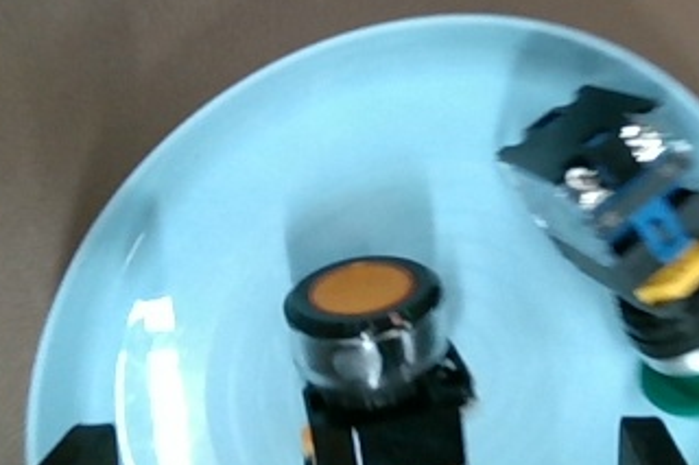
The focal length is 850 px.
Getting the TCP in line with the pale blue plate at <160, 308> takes 51 mm left and 17 mm up.
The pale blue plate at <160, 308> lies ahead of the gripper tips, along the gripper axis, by 29 mm.
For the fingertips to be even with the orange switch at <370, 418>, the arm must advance 16 mm.
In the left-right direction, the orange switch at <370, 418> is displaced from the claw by 2 mm left.
